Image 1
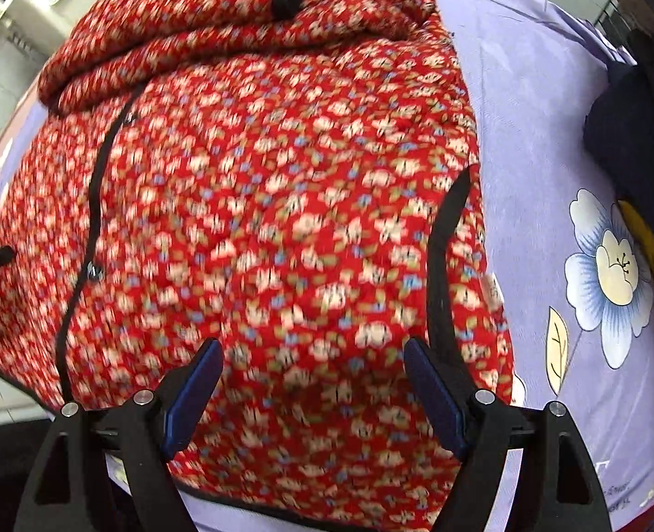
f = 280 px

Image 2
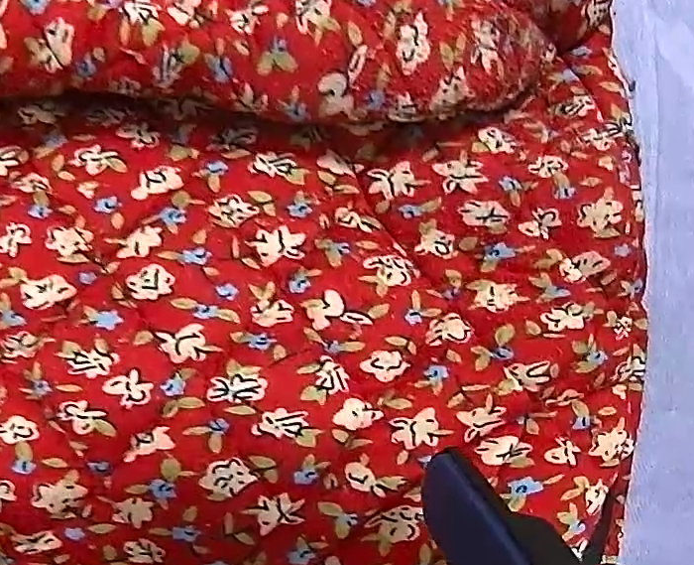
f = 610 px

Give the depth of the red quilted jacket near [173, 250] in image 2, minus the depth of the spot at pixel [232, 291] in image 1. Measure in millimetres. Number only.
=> 21
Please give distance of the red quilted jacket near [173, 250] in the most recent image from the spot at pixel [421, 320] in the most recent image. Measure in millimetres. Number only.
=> 72
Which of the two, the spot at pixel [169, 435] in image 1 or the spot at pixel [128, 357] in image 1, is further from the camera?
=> spot at pixel [128, 357] in image 1
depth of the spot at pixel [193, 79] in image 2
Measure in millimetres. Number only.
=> 153
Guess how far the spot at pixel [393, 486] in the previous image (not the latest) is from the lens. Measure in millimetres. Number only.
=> 111
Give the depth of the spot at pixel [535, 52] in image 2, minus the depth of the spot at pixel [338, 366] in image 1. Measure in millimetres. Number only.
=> 53
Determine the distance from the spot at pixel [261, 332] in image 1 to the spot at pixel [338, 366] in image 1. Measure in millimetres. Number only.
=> 39
